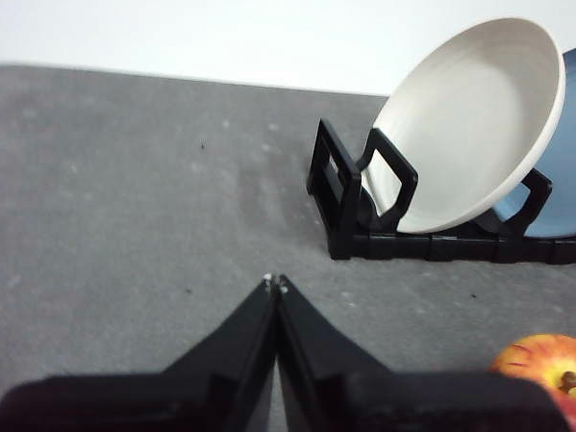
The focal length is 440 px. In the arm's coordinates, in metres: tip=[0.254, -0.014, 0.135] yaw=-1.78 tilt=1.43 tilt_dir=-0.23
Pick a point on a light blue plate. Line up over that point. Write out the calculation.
Light blue plate: pixel (555, 220)
Going straight down, the gripper lands: below the image
Error right in the image ≈ 0.253 m
Error up in the image ≈ 0.219 m
Image right, in the arm's axes = (cos(yaw), sin(yaw)) = (cos(-1.78), sin(-1.78)) = (-0.208, -0.978)
Image up, in the arm's axes = (-sin(yaw), cos(yaw)) = (0.978, -0.208)
Move = error right · image right + error up · image up = 0.253 · (-0.208, -0.978) + 0.219 · (0.978, -0.208) = (0.162, -0.293) m
Goal = tip + move = (0.254, -0.014) + (0.162, -0.293) = (0.416, -0.307) m
Length of the move = √(0.162² + (-0.293)²) = 0.335 m
Lined up to begin with (within 0.02 m)? 0.335 ≥ 0.02, so no
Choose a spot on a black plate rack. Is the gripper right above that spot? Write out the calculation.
Black plate rack: pixel (359, 234)
Going straight down, the gripper lands: below the image
Error right in the image ≈ 0.083 m
Error up in the image ≈ 0.200 m
Image right, in the arm's axes = (cos(yaw), sin(yaw)) = (cos(-1.78), sin(-1.78)) = (-0.208, -0.978)
Image up, in the arm's axes = (-sin(yaw), cos(yaw)) = (0.978, -0.208)
Move = error right · image right + error up · image up = 0.083 · (-0.208, -0.978) + 0.200 · (0.978, -0.208) = (0.178, -0.123) m
Goal = tip + move = (0.254, -0.014) + (0.178, -0.123) = (0.432, -0.137) m
Length of the move = √(0.178² + (-0.123)²) = 0.216 m
Lined up (within 0.02 m)? 0.216 ≥ 0.02, so no
